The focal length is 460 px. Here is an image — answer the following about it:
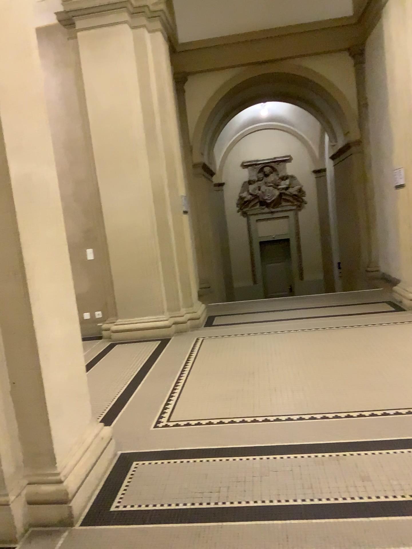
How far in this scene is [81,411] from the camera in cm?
270

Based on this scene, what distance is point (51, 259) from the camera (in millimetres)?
2543

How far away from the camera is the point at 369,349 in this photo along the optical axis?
14.5ft

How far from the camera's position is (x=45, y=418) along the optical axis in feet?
7.62

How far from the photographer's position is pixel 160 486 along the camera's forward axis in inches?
99.2

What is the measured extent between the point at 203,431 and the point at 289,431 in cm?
59

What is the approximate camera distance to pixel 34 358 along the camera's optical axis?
228 centimetres

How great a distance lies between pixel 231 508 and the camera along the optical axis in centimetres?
228

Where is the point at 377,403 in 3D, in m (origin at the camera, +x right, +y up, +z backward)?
(1.23, -0.96, -3.24)

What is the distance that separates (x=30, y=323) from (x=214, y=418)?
1.63m

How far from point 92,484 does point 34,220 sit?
1.46 metres

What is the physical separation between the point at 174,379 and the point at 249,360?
0.82 metres

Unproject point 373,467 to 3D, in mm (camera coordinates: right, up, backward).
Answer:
(914, -1081, -2475)

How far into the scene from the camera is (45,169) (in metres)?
2.44

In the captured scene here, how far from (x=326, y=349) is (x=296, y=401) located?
1291 millimetres

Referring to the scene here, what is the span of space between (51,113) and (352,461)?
2.62 m

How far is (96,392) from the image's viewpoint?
409 centimetres

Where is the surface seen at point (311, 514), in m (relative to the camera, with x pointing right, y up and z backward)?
(0.50, -1.17, -2.16)
